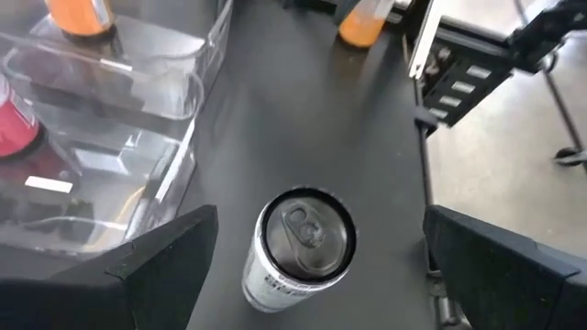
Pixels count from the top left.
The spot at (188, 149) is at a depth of 0.34 meters.
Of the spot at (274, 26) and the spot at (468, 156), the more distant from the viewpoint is the spot at (468, 156).
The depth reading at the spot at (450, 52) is 0.62 meters.
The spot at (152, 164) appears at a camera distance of 0.33 meters.
